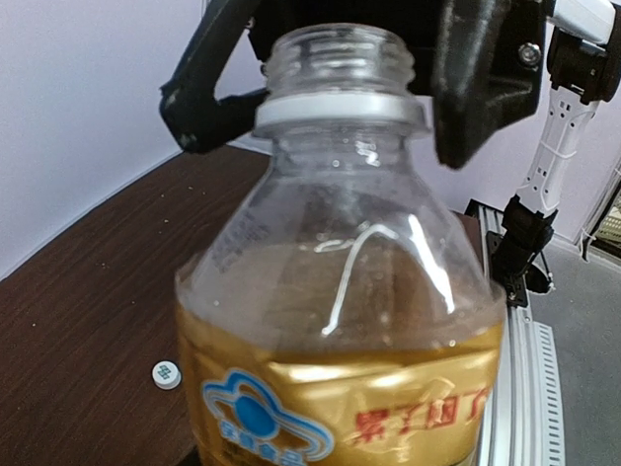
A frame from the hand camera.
Query: How far into the scene is the spot at (395, 176), counting from the camera (centimetres)? Return JSON.
Result: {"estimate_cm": 7.1}
Query: How far away does the spot at (602, 191) sit from the point where this was shot (centimetres)? Return JSON.
Result: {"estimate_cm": 54.5}
Query: Which of these two is further from the camera: the spot at (509, 409), the spot at (130, 133)? Return JSON.
Result: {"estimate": "spot at (130, 133)"}
